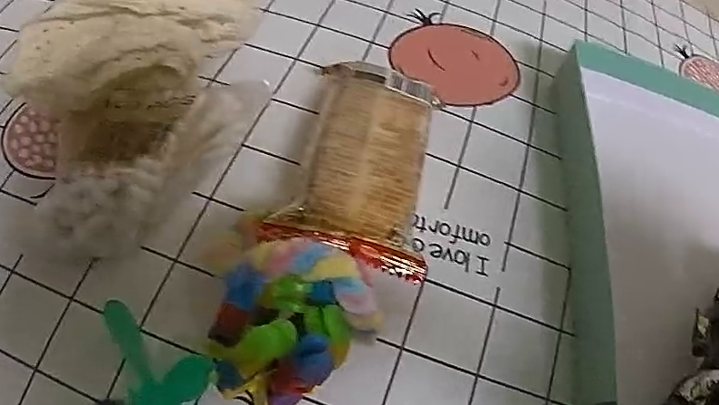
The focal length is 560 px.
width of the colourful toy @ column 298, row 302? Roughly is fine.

About 2 in

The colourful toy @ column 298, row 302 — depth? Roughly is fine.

About 6 in

